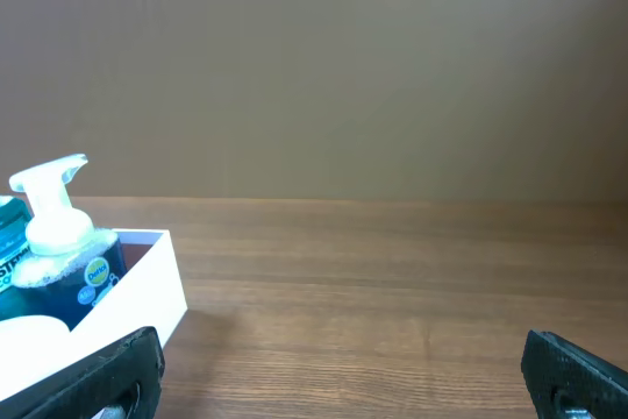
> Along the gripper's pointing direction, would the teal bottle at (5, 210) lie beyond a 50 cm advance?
no
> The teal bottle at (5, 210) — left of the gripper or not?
yes
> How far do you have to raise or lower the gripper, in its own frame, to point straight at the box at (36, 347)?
10.5 cm down
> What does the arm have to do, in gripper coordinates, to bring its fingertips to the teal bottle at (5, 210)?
28.1 cm to the left / 5.5 cm down / 19.9 cm forward
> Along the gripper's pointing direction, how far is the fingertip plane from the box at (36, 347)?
about 10.4 cm
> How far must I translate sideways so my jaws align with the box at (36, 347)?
19.8 cm to the left
